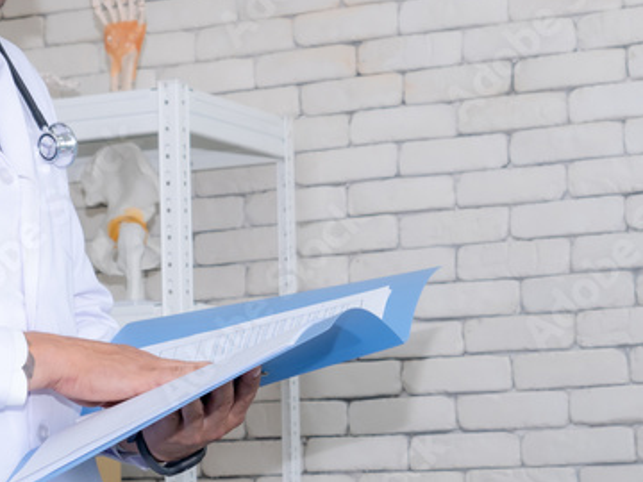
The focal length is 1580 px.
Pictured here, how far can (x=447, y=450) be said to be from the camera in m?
3.00

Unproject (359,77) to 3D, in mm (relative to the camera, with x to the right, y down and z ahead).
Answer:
(77, -324, 3157)

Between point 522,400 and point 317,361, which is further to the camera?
point 522,400

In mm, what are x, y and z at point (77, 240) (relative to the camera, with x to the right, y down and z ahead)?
(-295, 0, 1952)

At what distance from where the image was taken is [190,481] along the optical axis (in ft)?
9.22

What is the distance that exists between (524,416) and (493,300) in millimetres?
227

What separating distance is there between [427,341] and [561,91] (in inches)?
21.3

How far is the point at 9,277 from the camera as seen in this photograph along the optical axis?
173 centimetres

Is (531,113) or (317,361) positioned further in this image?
(531,113)

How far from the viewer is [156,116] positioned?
2.86 m

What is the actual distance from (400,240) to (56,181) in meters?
1.25

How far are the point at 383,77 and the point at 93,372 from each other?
5.50 feet

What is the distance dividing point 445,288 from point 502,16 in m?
0.53

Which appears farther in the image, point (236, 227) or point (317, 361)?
point (236, 227)

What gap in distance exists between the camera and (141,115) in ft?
9.40

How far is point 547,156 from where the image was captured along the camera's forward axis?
297 cm

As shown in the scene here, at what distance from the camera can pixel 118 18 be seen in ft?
10.8

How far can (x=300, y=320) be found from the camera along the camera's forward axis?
5.18 feet

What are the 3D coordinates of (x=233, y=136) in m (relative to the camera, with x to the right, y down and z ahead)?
(-0.16, -0.19, 2.97)

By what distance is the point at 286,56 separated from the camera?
127 inches

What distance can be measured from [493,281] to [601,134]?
341mm
